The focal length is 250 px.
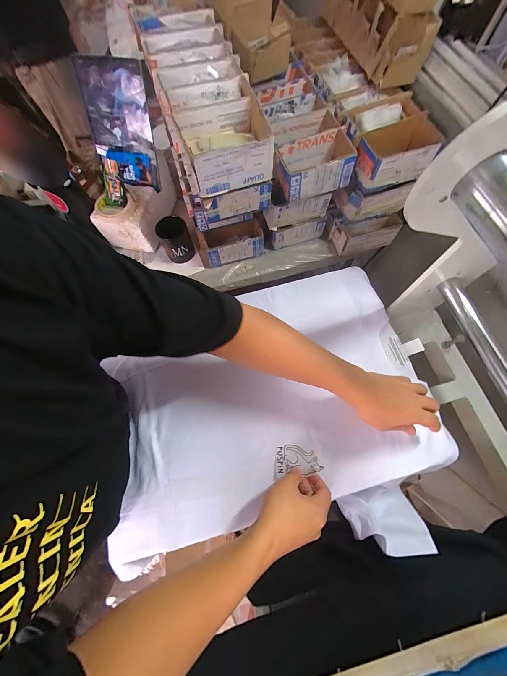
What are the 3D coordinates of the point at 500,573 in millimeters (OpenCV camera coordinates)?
(351, 335, 351)

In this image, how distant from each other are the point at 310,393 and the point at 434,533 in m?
0.304

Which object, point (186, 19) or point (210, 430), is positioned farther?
point (186, 19)

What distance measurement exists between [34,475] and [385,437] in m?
0.469

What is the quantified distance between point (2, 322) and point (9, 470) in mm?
111

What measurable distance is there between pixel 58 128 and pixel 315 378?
5.133 ft

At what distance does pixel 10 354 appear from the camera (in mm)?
175

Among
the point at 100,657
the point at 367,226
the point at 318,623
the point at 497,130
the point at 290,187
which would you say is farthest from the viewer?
the point at 367,226

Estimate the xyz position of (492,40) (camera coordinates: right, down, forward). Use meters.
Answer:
(0.540, -0.671, 0.558)

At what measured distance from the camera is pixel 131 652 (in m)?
0.239

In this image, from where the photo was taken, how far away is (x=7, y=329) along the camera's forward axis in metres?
0.172

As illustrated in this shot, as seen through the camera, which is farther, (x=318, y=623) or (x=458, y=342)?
(x=458, y=342)

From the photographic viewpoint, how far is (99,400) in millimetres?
269

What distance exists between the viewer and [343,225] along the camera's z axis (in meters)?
0.681

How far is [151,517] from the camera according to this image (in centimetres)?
40.1

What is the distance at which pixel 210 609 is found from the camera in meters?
0.259

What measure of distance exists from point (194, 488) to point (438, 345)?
0.599 meters

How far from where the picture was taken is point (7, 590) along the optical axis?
0.619 ft

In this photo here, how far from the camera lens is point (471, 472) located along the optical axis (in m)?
0.691

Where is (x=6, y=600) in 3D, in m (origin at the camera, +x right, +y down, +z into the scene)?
(-0.186, 0.197, 0.186)

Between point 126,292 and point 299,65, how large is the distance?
820mm

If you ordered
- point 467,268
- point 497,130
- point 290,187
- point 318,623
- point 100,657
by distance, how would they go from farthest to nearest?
1. point 290,187
2. point 467,268
3. point 318,623
4. point 100,657
5. point 497,130

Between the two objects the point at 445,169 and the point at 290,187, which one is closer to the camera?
the point at 445,169
